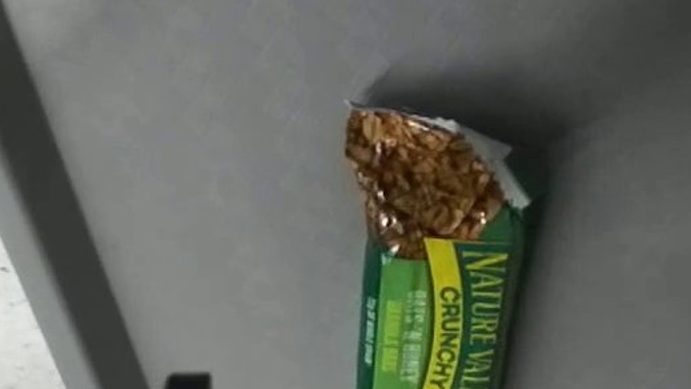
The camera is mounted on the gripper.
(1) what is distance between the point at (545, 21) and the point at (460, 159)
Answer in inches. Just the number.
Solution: 1.6
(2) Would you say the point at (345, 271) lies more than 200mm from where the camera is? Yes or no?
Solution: yes
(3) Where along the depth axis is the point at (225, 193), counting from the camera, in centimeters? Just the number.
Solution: 28.4
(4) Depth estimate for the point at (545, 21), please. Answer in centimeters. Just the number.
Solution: 26.0
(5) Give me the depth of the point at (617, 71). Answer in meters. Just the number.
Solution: 0.265
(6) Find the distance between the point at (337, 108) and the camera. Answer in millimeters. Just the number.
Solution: 272
